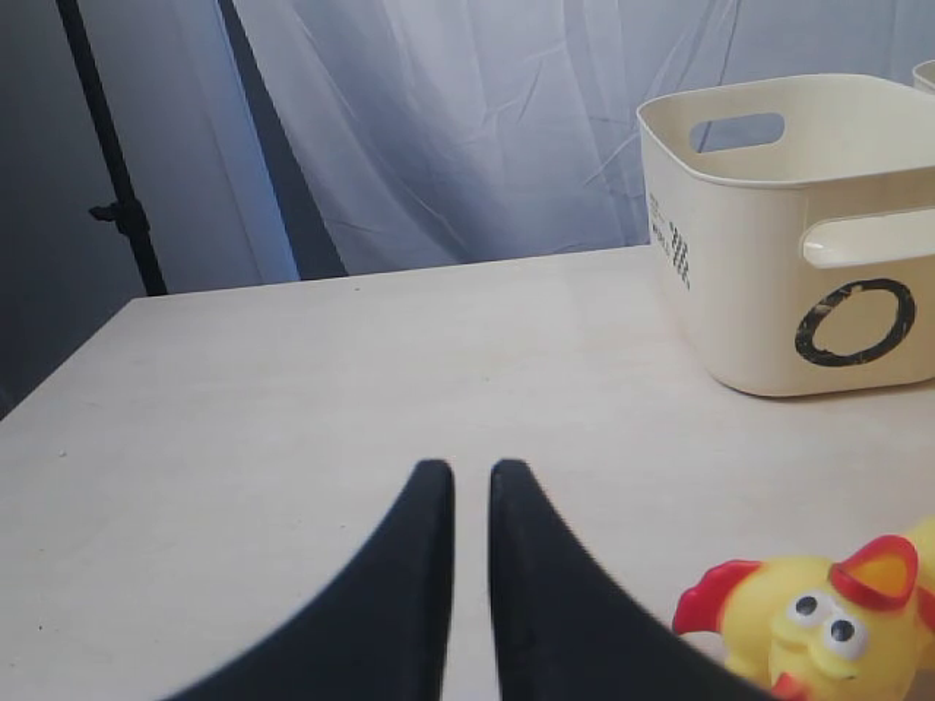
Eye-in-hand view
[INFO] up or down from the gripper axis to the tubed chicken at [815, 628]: down
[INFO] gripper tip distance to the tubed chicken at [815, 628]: 173 mm
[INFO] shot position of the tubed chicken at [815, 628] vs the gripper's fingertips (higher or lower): lower
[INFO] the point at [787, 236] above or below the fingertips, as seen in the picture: above
